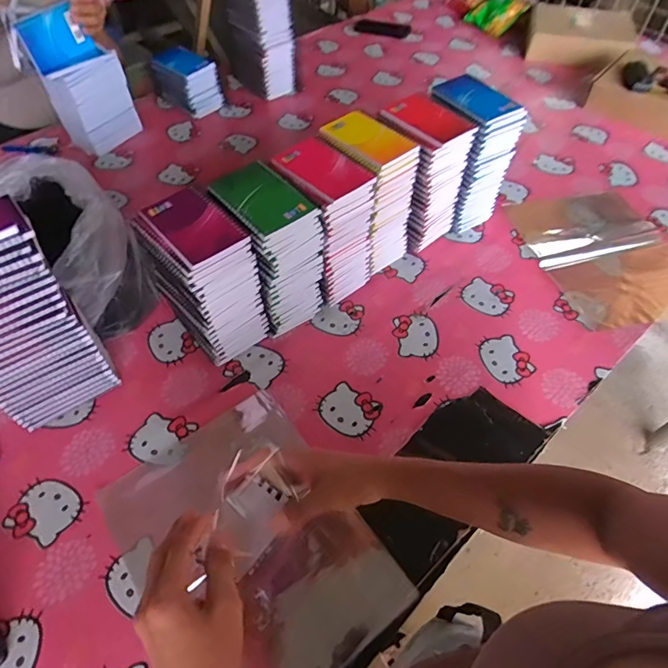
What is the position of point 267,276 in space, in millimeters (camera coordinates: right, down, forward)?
(-89, -77, 605)

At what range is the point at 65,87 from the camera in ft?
2.935

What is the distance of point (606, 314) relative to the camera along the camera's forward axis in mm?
768

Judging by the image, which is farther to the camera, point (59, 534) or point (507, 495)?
point (59, 534)

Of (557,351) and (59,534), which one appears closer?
(59,534)

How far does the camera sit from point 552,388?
2.224 ft

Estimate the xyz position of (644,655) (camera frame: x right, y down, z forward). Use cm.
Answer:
(14.6, 15.1, 21.3)

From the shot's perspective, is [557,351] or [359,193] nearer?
[359,193]

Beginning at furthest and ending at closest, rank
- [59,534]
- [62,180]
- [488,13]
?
[488,13], [62,180], [59,534]

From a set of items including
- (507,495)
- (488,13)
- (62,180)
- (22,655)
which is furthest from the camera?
(488,13)

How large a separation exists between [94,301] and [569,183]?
39.98 inches

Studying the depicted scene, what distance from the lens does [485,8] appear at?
1.423m

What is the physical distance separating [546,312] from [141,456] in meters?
0.671

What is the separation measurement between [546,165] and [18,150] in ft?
3.908

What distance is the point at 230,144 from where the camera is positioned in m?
1.051

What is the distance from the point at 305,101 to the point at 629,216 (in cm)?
81.7

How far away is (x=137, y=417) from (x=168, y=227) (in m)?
0.275

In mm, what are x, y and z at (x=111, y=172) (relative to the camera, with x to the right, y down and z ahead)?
(-496, -361, 1007)

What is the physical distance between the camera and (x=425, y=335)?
72.9 cm

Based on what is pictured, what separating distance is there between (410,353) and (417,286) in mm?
151

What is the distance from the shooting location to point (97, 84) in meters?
0.948

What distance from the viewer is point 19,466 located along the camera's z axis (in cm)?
59.8

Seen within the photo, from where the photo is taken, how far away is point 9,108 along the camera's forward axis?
44.43 inches
